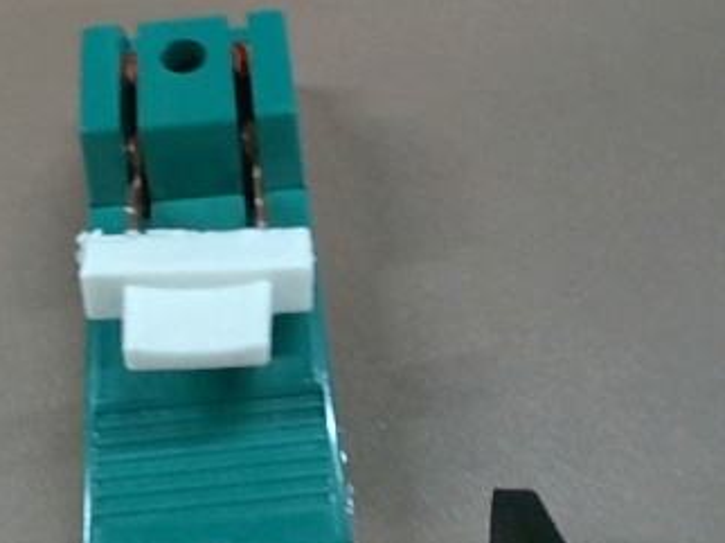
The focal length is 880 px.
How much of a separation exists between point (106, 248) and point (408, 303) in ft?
0.24

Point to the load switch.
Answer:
(210, 379)

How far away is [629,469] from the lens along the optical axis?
0.18m

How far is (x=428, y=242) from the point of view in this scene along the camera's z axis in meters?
0.20

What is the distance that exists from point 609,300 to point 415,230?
0.04 m

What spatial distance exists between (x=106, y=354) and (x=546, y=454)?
8.7cm

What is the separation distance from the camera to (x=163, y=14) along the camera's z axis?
0.746 ft

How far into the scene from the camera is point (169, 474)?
0.465 feet

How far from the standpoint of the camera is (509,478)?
0.17 m

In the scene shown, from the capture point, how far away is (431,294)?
0.631ft

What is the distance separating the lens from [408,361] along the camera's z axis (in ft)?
0.60

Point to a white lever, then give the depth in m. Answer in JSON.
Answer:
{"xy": [197, 291], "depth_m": 0.137}

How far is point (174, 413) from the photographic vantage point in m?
0.15

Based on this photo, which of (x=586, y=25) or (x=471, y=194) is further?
(x=586, y=25)

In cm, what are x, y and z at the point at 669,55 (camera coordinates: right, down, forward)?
(7.9, -5.6, 22.8)

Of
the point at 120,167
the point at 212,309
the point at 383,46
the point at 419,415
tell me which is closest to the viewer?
the point at 212,309

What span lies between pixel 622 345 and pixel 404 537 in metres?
0.06

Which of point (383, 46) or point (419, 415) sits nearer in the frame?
point (419, 415)

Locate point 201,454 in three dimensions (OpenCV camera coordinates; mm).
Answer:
(-27, 30, 144)
